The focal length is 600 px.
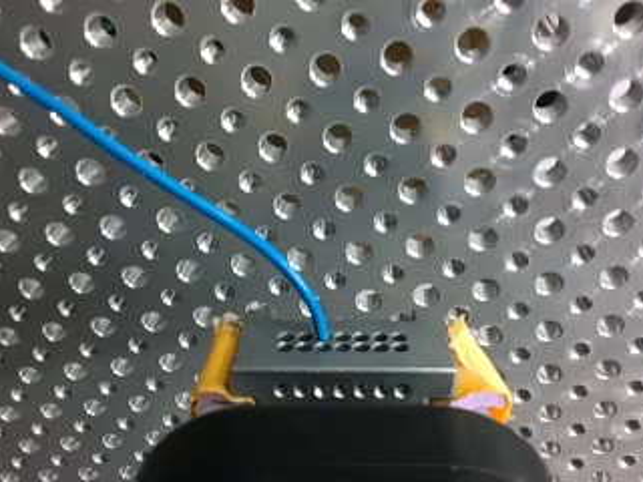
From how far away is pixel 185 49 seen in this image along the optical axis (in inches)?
6.78

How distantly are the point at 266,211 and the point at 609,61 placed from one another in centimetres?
10.8

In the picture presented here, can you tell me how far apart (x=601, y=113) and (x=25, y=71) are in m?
0.17

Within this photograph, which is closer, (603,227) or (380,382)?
(380,382)

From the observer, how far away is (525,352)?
21.8 centimetres

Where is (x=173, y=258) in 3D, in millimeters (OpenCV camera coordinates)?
(-51, 6, 209)

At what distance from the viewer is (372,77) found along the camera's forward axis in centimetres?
17.1

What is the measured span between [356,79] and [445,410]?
112mm

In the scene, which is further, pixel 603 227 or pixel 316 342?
pixel 603 227

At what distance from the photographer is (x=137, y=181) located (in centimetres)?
19.5

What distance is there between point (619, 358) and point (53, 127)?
0.20 meters

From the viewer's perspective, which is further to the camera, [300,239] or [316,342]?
[300,239]

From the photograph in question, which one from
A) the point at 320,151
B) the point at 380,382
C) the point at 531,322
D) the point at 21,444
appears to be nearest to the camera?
the point at 380,382

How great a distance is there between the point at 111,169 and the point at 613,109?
0.494ft

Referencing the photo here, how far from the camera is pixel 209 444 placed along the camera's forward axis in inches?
3.09

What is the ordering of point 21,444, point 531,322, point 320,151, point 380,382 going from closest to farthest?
1. point 380,382
2. point 320,151
3. point 531,322
4. point 21,444

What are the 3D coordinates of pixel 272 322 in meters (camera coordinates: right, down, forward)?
(-0.010, 0.017, 0.127)

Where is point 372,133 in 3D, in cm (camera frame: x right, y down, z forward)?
(1.5, -3.2, 17.9)

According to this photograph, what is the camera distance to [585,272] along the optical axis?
196mm

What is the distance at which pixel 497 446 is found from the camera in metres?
0.08

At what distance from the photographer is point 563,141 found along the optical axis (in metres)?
0.17

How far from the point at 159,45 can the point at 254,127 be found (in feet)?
0.11

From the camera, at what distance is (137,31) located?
17.1cm
